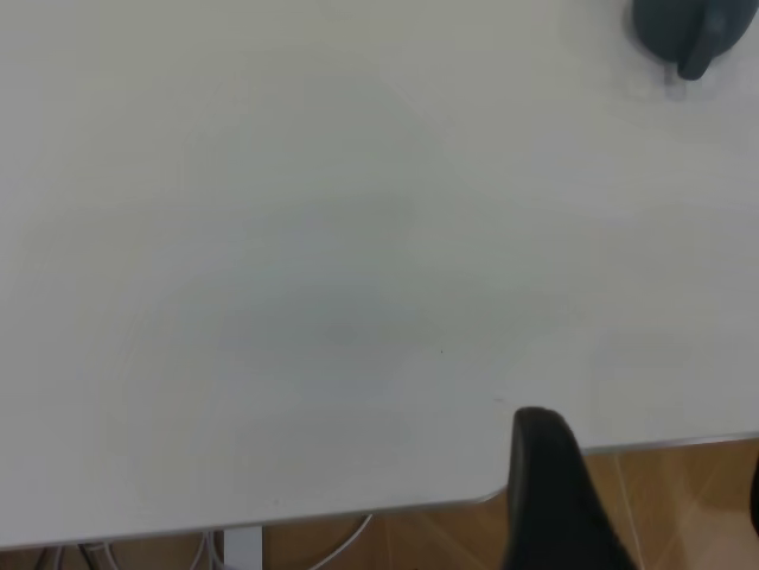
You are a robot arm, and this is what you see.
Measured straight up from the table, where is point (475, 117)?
It's 0.0 cm up.
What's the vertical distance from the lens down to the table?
It's 45.6 cm up.
